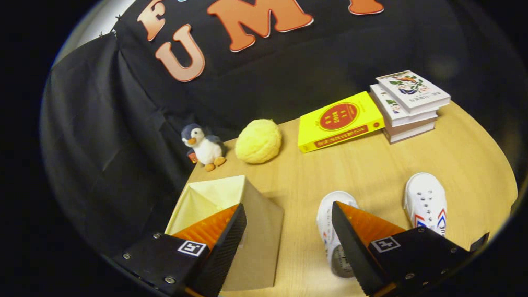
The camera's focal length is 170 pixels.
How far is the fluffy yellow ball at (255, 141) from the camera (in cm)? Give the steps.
Real size: about 14.6 cm
Edge pixels: (236, 141), (282, 141)
Size in pixels = 282 - 236 = 46 px
Depth = focal length * real size / size in pixels = 170 * 14.6 / 46 = 54.0 cm
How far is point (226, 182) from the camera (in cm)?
29.9
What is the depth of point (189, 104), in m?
0.871
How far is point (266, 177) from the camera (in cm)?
50.8
